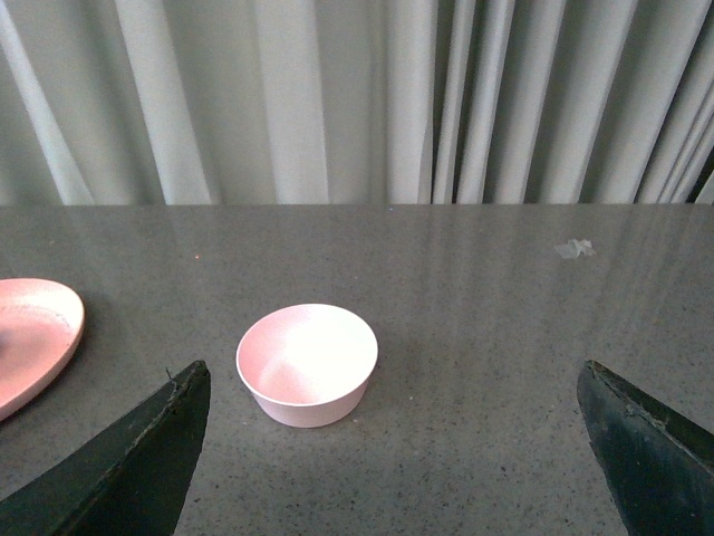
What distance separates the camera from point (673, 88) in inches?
23.76

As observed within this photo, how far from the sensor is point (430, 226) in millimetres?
675

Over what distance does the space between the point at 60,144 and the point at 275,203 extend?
0.33m

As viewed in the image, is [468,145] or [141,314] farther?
[468,145]

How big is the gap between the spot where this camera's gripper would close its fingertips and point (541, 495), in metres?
0.29

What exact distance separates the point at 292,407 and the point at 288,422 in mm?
34

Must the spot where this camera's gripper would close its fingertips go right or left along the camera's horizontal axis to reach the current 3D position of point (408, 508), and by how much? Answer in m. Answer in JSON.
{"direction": "right", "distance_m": 0.028}

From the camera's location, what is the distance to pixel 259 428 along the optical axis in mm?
370

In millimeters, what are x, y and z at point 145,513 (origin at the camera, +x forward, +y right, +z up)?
(75, -36, -41)

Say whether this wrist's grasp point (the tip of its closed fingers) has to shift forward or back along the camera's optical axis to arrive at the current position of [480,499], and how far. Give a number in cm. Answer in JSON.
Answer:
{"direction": "forward", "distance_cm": 21.6}

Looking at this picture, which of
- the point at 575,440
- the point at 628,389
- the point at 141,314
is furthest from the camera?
the point at 141,314

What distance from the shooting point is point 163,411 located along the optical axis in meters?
0.08

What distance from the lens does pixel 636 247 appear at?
0.62 meters

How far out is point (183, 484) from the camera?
8.7 centimetres

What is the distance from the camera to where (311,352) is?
444mm

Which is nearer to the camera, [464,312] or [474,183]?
[464,312]

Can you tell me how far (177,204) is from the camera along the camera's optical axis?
744 mm

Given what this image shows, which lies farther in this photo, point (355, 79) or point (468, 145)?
point (468, 145)

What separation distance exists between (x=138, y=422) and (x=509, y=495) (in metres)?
0.32

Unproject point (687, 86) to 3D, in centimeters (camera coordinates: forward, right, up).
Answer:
(61.2, 45.9, 26.0)

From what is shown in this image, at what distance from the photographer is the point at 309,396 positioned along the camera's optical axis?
1.302ft

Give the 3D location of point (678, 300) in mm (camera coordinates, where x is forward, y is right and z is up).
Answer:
(514, 376, -32)

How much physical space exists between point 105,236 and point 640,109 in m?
0.80

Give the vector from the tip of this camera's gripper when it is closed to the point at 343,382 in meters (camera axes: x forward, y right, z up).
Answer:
(0.311, -0.021, -0.078)

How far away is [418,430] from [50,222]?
653 mm

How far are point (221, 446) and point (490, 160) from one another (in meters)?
0.57

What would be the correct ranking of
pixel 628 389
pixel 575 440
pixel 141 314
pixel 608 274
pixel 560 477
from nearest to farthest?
pixel 628 389, pixel 560 477, pixel 575 440, pixel 141 314, pixel 608 274
